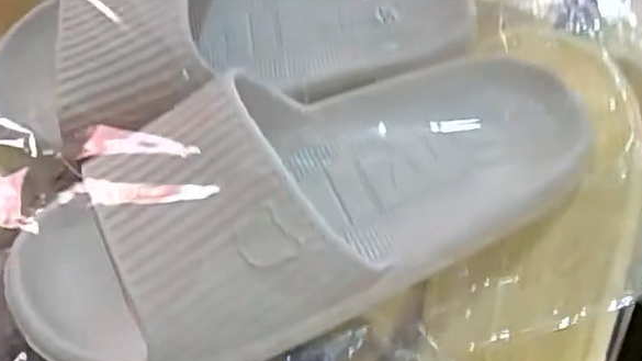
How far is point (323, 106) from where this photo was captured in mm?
323

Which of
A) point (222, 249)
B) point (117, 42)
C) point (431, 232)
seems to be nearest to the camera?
point (222, 249)

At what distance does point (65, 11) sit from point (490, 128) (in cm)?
22.7

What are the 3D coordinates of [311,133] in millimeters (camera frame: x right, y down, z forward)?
(-5, -22, 316)

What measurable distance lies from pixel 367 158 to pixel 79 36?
17.5 centimetres

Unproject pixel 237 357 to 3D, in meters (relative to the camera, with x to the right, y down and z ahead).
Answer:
(-0.034, 0.073, 0.275)

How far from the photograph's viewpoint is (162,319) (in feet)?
0.868

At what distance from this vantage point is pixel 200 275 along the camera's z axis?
0.855 feet

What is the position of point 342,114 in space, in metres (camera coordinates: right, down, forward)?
(0.010, -0.031, 0.320)

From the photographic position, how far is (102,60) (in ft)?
1.220

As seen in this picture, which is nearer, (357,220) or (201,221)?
(201,221)

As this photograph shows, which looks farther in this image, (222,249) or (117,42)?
(117,42)

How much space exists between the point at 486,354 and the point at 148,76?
231 millimetres

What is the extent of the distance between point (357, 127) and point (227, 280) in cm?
10.0

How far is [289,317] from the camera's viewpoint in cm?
27.1

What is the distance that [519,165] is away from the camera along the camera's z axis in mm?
305

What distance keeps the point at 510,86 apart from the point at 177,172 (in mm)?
160

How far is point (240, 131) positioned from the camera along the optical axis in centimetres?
25.9

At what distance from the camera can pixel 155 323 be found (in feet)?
0.869

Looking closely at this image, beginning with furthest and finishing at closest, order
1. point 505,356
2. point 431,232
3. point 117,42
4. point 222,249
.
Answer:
point 117,42, point 505,356, point 431,232, point 222,249

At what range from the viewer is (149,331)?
0.874ft

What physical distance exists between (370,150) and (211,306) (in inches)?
4.06

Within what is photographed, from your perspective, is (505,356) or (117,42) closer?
(505,356)
